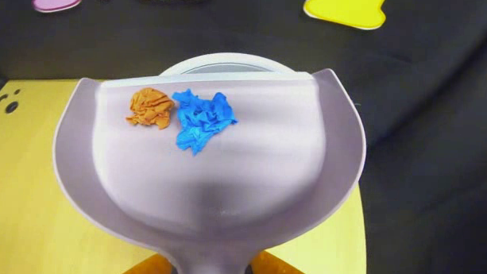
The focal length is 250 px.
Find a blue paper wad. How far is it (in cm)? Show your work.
Position in the image: (201, 119)
Opposite edges: (180, 123), (236, 118)
Size in pixels = √((236 − 180)² + (123 − 118)²) = 56 px
True size ≈ 3.8 cm
Depth = focal length × true size / size in pixels = 250 × 3.8 / 56 = 17.0 cm
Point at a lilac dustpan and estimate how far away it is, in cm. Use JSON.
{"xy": [209, 187], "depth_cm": 15.5}
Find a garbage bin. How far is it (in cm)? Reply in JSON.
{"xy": [225, 64], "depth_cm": 35.5}
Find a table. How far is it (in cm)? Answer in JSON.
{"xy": [18, 202], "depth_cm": 41.6}
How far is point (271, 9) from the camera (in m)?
0.384
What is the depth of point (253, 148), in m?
0.165
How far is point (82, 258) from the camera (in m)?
0.366
